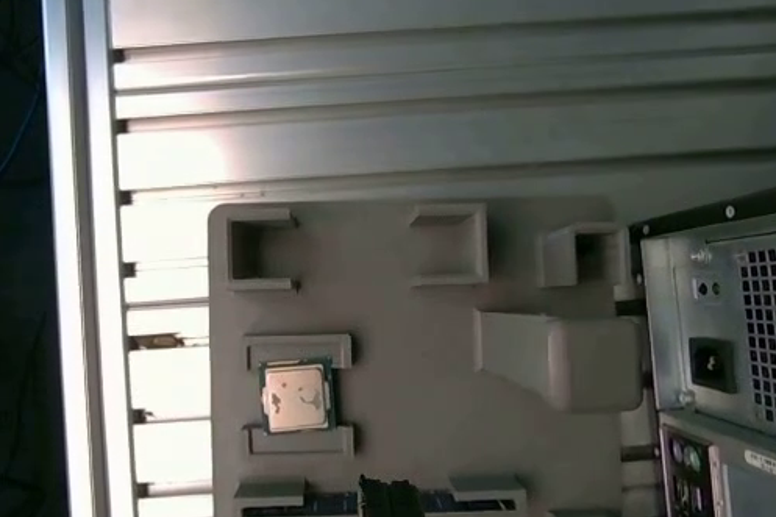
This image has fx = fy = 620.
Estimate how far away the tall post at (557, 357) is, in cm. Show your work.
True size ≈ 2.8 cm
Endpoints: (555, 406), (559, 318)
Apparent size = √((559 − 555)² + (406 − 318)²) = 88 px
Distance = focal length × true size / apparent size = 620 × 2.8 / 88 = 19.7 cm
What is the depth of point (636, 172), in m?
0.34
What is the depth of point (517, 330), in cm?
25.3
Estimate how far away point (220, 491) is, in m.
0.33
